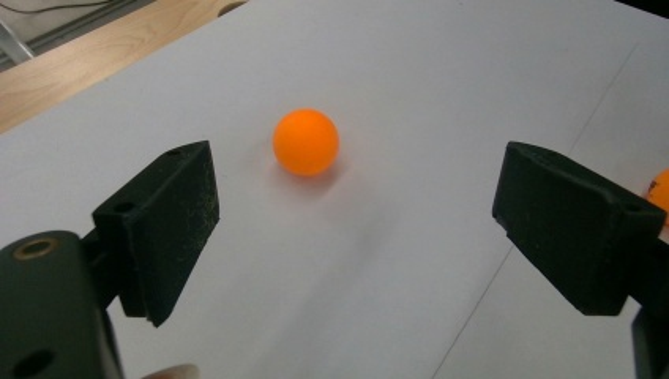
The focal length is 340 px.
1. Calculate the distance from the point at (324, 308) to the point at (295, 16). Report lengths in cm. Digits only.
26.0
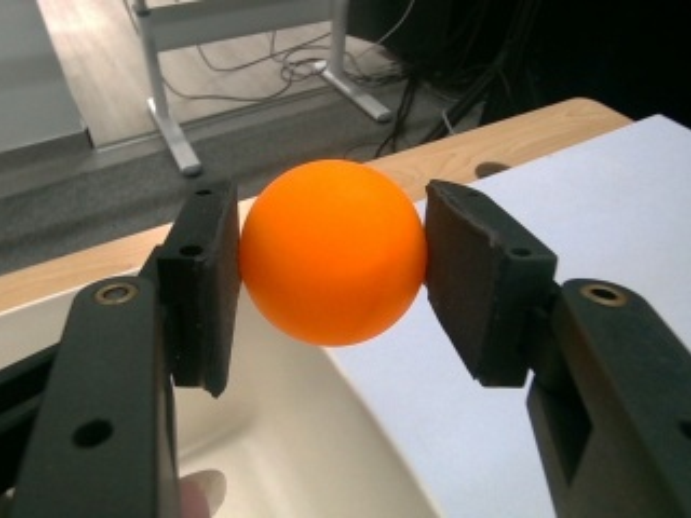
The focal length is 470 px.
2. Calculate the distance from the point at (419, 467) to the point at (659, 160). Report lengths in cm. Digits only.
47.1
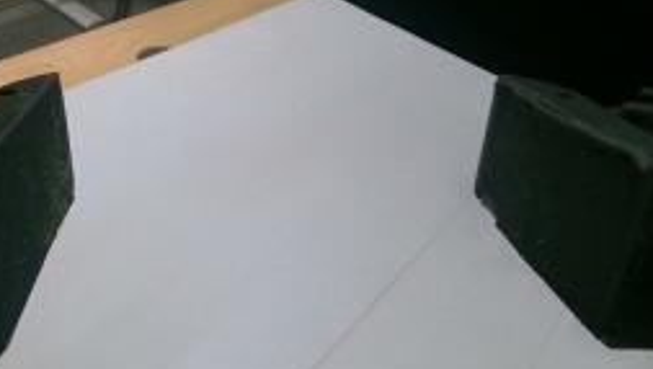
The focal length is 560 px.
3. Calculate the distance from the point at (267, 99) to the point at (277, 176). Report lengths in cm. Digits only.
10.2
